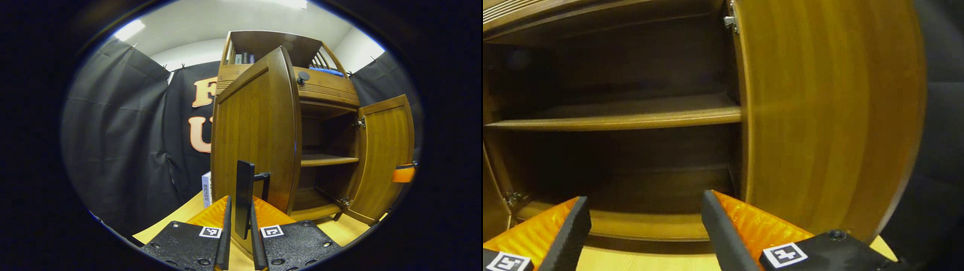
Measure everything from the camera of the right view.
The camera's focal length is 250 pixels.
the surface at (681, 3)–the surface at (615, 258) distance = 54.6 cm
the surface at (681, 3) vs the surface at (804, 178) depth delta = 15.3 cm
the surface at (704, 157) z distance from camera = 66.4 cm
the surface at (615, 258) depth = 40.4 cm
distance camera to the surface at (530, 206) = 41.2 cm
